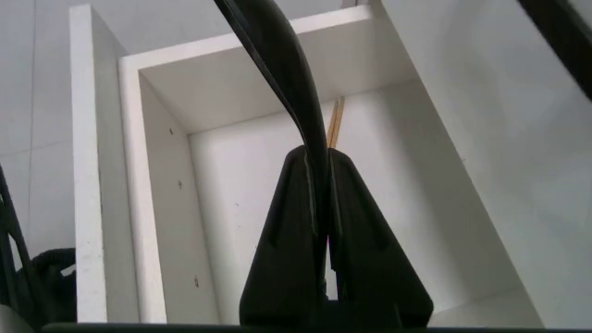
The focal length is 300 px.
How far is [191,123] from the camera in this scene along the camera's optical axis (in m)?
0.378

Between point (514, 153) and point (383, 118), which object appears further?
point (383, 118)

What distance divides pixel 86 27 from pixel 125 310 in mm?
221

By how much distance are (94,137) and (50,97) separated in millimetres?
889

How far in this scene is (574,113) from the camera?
108 millimetres

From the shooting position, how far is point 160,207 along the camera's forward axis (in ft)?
0.807

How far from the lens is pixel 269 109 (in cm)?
39.7

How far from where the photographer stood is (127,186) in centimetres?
23.4

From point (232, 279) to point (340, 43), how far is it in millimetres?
285

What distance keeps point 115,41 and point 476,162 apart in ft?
1.031

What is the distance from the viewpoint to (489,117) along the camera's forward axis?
0.156m

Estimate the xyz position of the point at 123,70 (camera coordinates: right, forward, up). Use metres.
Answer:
(-0.155, 0.273, 0.085)

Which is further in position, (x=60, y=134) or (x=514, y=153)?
(x=60, y=134)

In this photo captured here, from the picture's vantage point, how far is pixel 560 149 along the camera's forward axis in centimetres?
11.7

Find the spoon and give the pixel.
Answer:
[285, 69]

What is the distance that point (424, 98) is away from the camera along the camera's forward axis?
41.1 centimetres

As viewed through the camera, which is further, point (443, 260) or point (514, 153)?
point (443, 260)

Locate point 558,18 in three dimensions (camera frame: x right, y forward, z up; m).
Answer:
(0.089, 0.101, 0.049)
